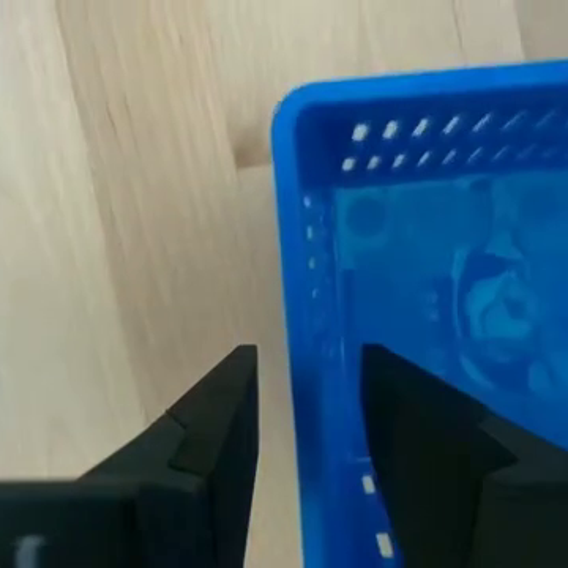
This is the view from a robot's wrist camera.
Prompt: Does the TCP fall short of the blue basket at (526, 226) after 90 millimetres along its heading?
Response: No

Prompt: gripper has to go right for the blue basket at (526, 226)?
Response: Yes

